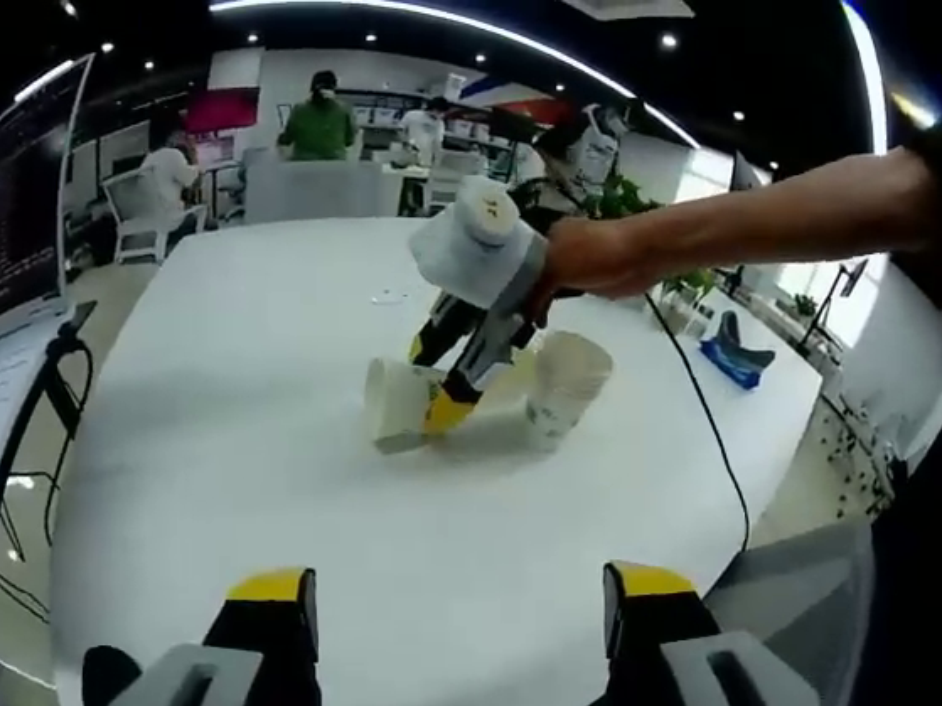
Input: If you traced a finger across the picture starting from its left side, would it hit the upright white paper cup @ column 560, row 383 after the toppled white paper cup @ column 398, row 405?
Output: yes
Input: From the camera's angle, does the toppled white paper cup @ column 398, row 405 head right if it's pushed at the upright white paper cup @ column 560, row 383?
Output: yes
